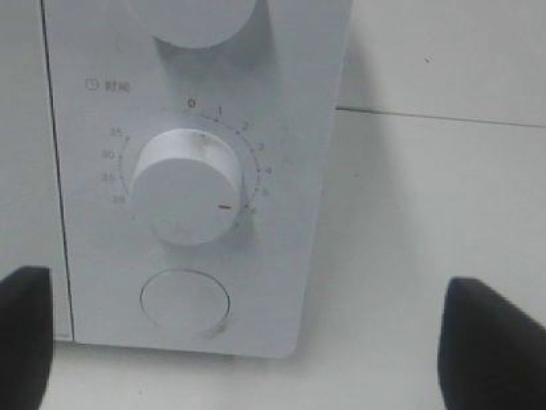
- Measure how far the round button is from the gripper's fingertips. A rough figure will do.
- That's about 0.15 metres.
